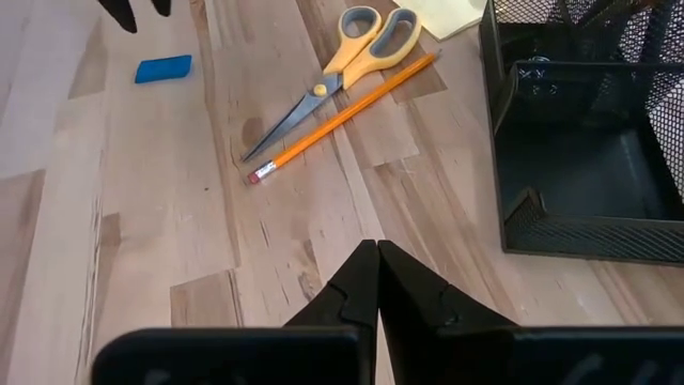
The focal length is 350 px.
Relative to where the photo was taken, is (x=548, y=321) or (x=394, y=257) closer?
(x=394, y=257)

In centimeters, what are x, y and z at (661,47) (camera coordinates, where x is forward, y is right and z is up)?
(21.7, 19.7, 9.2)

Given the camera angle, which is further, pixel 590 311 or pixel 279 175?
pixel 279 175

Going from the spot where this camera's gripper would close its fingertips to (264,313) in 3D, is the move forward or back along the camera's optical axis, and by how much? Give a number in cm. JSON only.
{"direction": "forward", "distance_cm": 8.1}

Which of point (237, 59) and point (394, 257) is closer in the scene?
point (394, 257)

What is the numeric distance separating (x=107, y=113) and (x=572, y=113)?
13.47 inches

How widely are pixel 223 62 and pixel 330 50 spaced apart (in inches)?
3.62

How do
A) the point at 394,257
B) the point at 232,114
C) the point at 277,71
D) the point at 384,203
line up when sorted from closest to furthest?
1. the point at 394,257
2. the point at 384,203
3. the point at 232,114
4. the point at 277,71

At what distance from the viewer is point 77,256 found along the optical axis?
21.3 centimetres

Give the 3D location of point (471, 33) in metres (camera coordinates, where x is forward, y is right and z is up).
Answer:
(0.295, 0.105, 0.137)

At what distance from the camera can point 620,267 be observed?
0.191m

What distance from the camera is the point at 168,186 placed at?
23.5cm

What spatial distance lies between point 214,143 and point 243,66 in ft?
0.268

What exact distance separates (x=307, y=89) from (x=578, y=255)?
0.704ft

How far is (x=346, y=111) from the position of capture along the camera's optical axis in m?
0.253

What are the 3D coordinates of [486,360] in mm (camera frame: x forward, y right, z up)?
(40, 16, -19)

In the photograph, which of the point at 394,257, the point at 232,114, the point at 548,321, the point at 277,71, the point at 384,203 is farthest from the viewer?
the point at 277,71

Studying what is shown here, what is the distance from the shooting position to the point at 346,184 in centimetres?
22.8

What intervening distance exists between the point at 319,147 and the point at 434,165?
0.263 feet

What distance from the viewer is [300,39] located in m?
0.305

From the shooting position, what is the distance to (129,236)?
0.715 feet

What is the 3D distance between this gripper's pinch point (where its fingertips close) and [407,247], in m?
0.099

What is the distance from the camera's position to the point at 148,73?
29.0cm

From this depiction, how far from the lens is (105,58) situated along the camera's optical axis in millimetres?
308

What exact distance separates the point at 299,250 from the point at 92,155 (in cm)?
17.7

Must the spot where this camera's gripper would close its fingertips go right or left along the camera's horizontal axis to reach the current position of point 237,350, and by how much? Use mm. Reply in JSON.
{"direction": "left", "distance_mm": 22}

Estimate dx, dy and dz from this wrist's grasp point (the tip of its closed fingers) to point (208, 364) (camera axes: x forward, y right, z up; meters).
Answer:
(-0.074, -0.025, 0.001)
